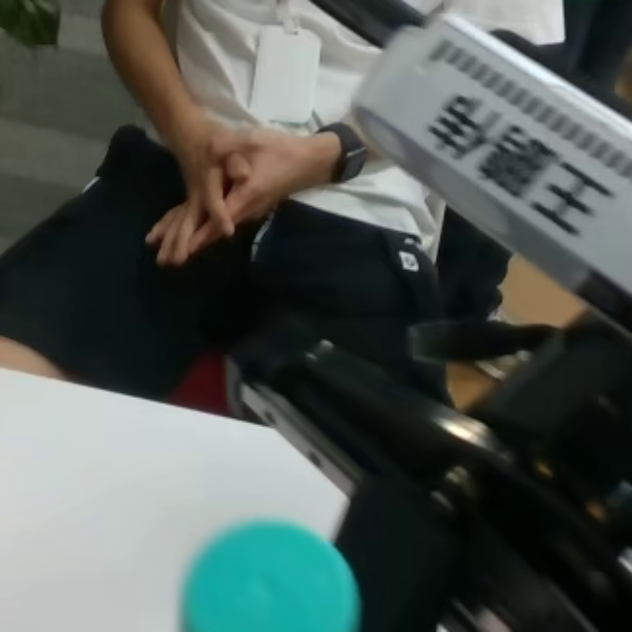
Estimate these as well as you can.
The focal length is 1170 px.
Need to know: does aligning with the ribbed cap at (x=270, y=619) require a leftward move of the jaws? Yep.
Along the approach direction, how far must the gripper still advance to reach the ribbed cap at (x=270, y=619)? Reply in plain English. Along the tool axis, the ribbed cap at (x=270, y=619) sits beyond the tool tip by 9 millimetres.
